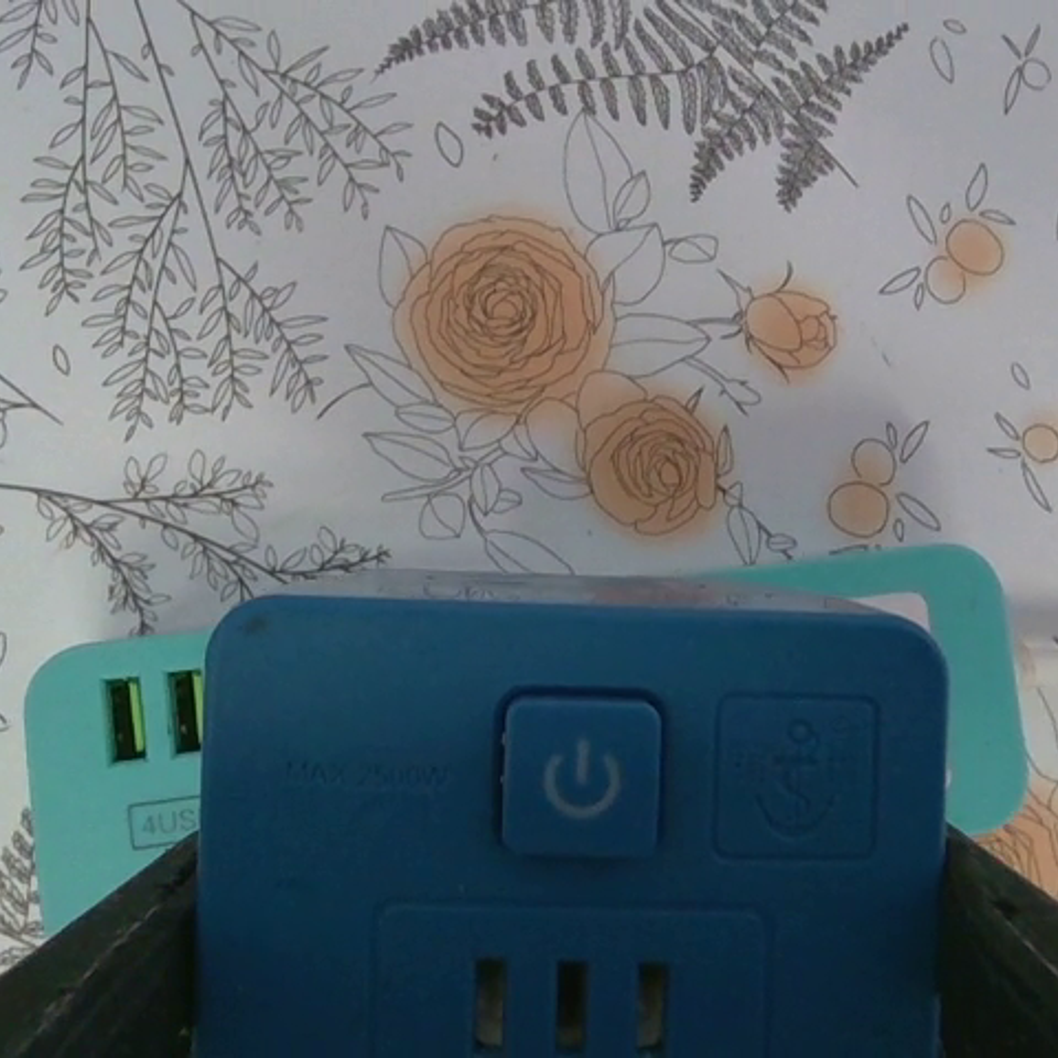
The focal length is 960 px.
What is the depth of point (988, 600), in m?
0.160
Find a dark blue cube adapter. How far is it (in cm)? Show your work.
Pixel: (574, 787)
Opposite edges: (201, 814), (944, 814)
Apparent size = 944 - 201 = 743 px
Real size ≈ 5.9 cm
Distance from the camera = focal length × real size / apparent size = 960 × 5.9 / 743 = 7.6 cm
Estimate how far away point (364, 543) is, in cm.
18.0
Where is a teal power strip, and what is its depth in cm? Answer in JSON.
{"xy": [113, 695], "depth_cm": 15.2}
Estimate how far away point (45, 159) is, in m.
0.180
